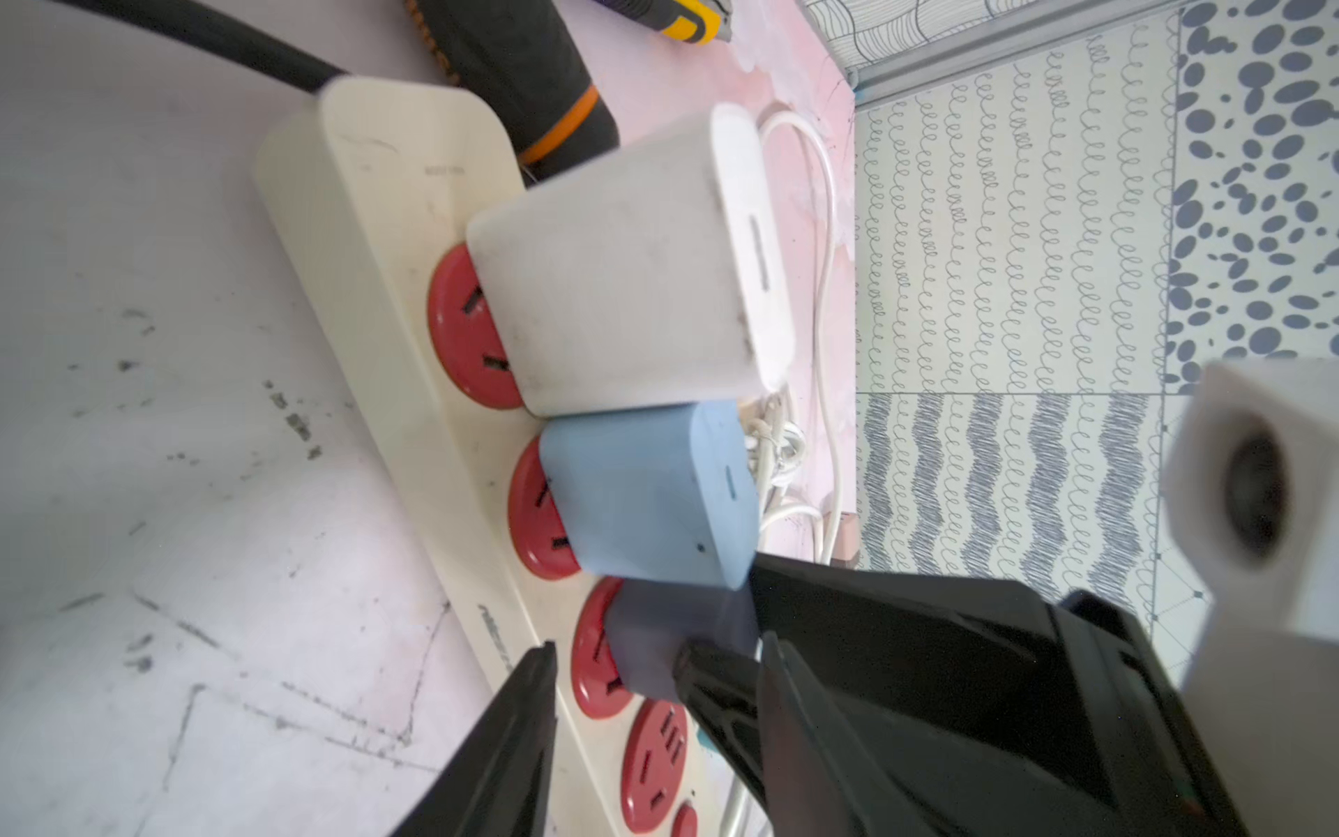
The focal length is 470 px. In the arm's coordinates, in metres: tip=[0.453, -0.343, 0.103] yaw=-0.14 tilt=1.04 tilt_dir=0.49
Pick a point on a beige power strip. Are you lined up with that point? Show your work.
Beige power strip: pixel (383, 167)
Where the gripper would land, going straight down: (546, 632)
Gap right in the picture ≈ -0.040 m
Gap up in the picture ≈ 0.093 m
Picture right, in the arm's axes = (cos(yaw), sin(yaw)) = (cos(-0.14), sin(-0.14)) = (0.990, -0.140)
Picture up, in the arm's axes = (-sin(yaw), cos(yaw)) = (0.140, 0.990)
Move = gap right · picture right + gap up · picture up = -0.040 · (0.990, -0.140) + 0.093 · (0.140, 0.990) = (-0.027, 0.098) m
Goal = tip + move = (0.453, -0.343) + (-0.027, 0.098) = (0.426, -0.245) m
Distance to move = √((-0.027)² + 0.098²) = 0.102 m
Lined up (within 0.02 m)? 0.102 ≥ 0.02, so no
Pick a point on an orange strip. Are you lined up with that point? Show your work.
Orange strip: pixel (574, 117)
Where the gripper would land, going straight down: (546, 632)
Gap right in the picture ≈ 0.014 m
Gap up in the picture ≈ 0.134 m
Picture right, in the arm's axes = (cos(yaw), sin(yaw)) = (cos(-0.14), sin(-0.14)) = (0.990, -0.140)
Picture up, in the arm's axes = (-sin(yaw), cos(yaw)) = (0.140, 0.990)
Move = gap right · picture right + gap up · picture up = 0.014 · (0.990, -0.140) + 0.134 · (0.140, 0.990) = (0.033, 0.131) m
Goal = tip + move = (0.453, -0.343) + (0.033, 0.131) = (0.486, -0.212) m
Distance to move = √(0.033² + 0.131²) = 0.135 m
Lined up (within 0.02 m)? 0.135 ≥ 0.02, so no
